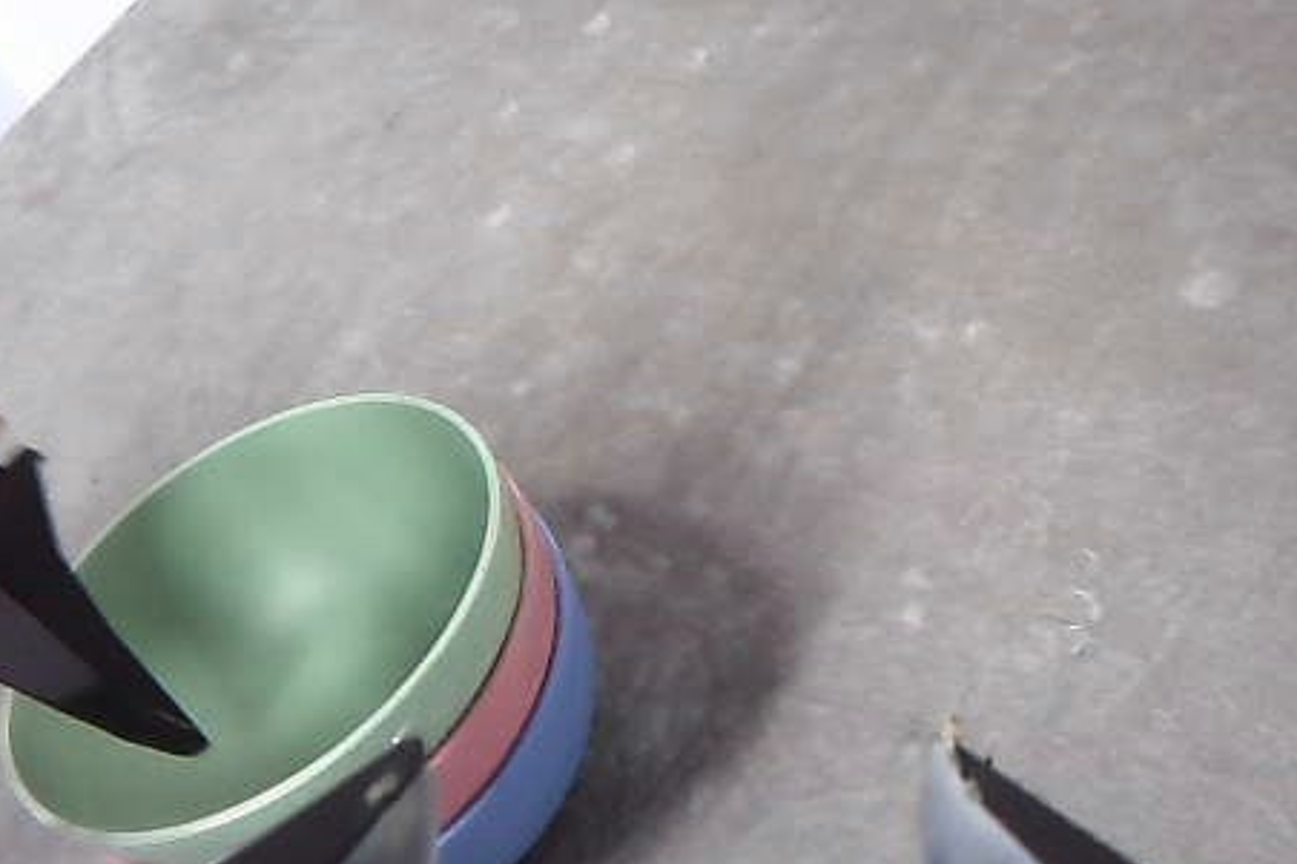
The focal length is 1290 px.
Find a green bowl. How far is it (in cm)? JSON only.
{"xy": [317, 581], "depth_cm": 42.7}
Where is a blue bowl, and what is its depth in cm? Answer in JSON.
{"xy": [494, 833], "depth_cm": 35.9}
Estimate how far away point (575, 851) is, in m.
0.399
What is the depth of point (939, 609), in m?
0.401
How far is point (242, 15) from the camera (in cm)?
83.1
